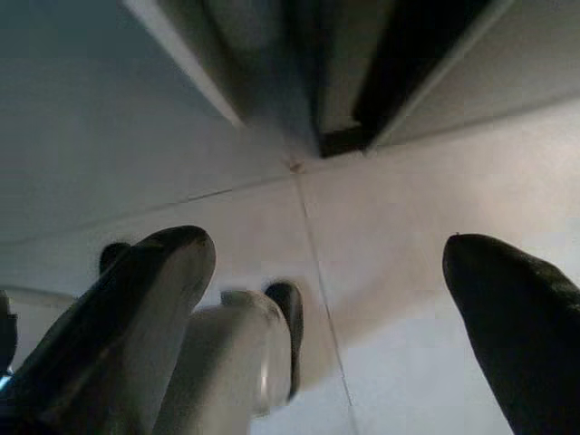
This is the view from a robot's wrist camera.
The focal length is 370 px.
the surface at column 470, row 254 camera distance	9.2 centimeters
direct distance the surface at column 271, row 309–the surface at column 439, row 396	42.7 centimeters
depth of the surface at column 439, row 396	63.1 centimeters
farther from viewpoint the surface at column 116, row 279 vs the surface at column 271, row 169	The surface at column 271, row 169
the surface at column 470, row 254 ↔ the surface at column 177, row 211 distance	59.4 centimeters
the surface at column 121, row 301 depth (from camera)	6.3 centimeters
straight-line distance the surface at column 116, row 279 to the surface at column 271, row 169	56.5 centimeters
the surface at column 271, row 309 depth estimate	38.8 centimeters
